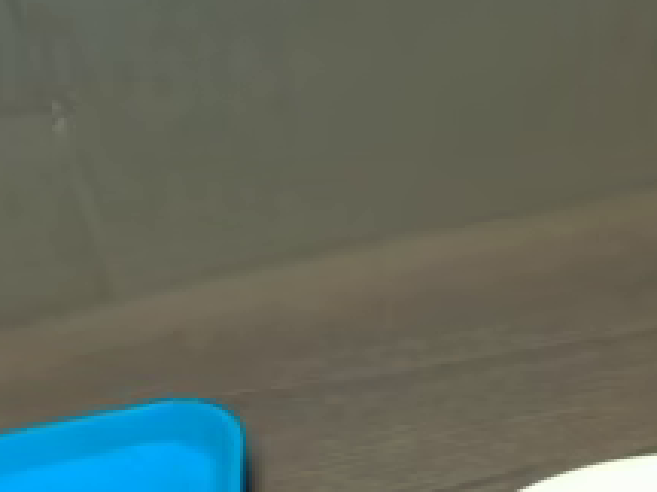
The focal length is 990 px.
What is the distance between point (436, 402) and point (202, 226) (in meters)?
0.234

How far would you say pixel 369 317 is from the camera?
1.801 feet

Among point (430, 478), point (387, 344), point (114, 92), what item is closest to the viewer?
point (430, 478)

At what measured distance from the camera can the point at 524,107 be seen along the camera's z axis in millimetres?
604

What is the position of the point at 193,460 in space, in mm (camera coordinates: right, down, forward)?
(-63, 99, 453)

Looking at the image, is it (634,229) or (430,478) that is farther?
(634,229)

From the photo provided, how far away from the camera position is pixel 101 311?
25.10 inches

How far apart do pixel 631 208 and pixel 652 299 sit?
0.118m

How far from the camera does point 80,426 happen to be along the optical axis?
1.554 feet

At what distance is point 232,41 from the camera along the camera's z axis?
58.8cm

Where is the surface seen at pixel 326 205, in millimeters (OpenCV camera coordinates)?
(-1, -25, 627)

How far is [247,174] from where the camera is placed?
618 millimetres

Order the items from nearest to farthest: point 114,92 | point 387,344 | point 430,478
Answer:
1. point 430,478
2. point 387,344
3. point 114,92

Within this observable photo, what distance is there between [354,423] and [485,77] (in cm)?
24.6

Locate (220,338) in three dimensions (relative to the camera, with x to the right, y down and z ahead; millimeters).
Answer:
(-62, 54, 565)

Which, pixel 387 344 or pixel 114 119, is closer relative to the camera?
pixel 387 344

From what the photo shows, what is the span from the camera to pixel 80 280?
2.115ft

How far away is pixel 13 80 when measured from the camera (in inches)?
23.44

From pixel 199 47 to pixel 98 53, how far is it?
0.198 ft

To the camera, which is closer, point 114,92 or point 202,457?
point 202,457

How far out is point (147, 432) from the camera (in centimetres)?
47.0

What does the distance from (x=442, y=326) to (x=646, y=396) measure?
0.412 ft

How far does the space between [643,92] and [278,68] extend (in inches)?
8.67
